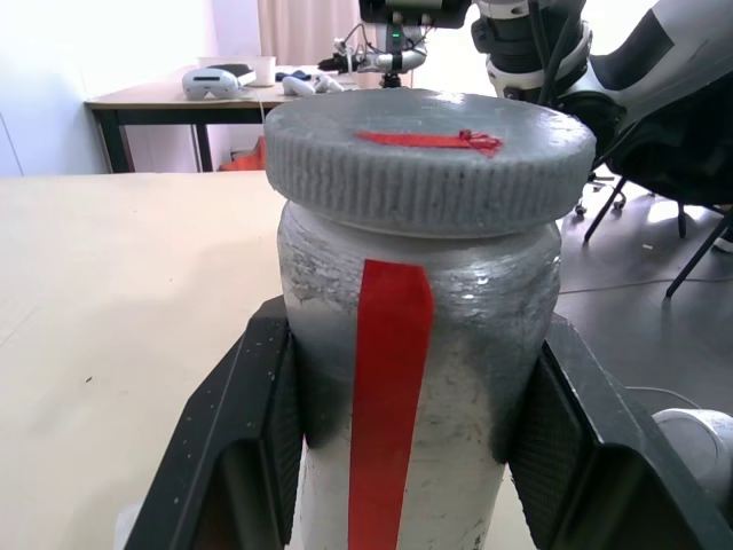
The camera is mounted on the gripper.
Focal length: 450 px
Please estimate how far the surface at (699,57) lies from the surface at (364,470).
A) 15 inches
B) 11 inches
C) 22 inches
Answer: A)
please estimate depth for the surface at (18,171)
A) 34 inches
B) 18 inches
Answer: A)
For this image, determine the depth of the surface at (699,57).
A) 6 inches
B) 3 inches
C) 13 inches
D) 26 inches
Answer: C)
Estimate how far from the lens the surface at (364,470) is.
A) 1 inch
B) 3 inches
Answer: B)
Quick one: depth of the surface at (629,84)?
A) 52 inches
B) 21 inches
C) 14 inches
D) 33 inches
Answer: C)
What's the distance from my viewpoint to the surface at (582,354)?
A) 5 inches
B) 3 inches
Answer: B)
